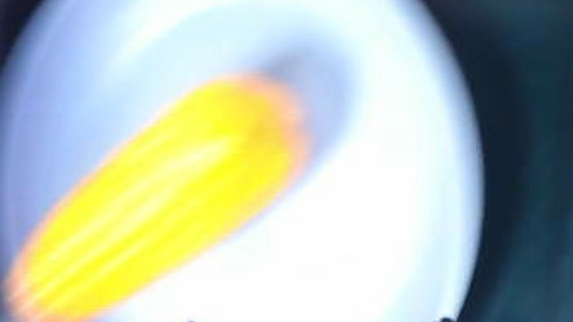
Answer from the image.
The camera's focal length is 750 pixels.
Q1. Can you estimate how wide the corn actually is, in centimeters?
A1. 4.4

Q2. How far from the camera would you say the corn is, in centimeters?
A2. 24.2

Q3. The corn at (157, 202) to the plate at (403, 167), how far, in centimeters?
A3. 8.0

